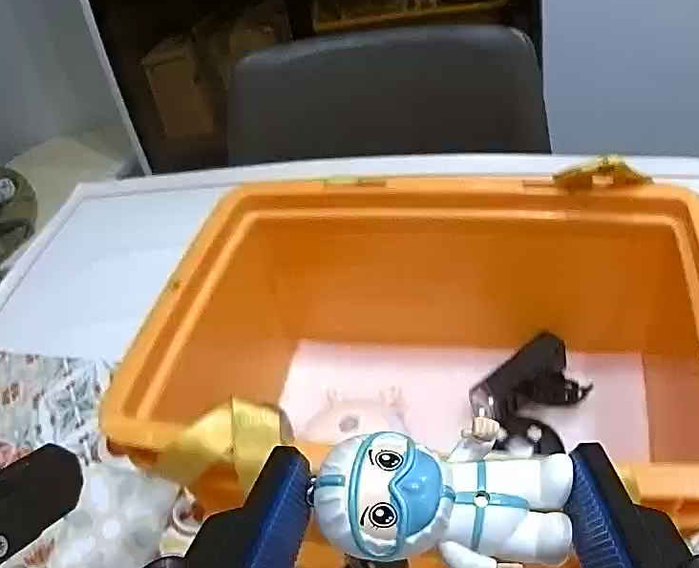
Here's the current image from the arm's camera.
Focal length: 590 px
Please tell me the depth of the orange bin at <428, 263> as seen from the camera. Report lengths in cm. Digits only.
37
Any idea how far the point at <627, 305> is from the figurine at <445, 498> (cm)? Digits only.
29
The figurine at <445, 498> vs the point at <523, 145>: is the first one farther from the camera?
No
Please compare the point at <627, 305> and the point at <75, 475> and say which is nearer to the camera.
point at <75, 475>
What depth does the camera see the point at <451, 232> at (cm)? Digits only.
35
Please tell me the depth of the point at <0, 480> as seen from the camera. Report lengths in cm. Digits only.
11
